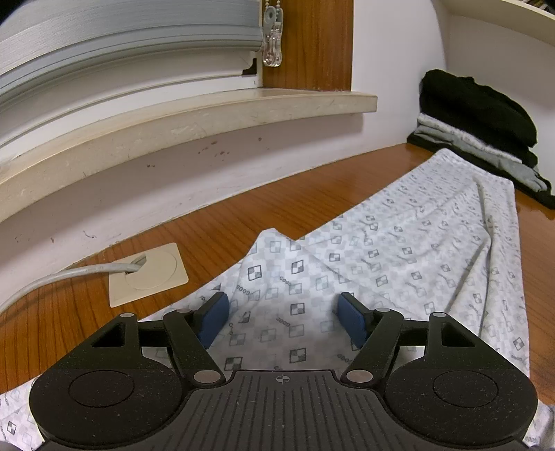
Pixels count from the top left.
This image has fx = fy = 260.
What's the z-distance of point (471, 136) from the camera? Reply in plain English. I'd say 453 millimeters.
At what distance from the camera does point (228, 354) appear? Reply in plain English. Estimated at 130 millimeters.
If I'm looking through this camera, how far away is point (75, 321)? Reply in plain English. About 142 millimeters from the camera.
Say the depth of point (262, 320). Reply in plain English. Roughly 148 millimeters from the viewpoint.
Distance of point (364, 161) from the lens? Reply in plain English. Its depth is about 400 millimeters.
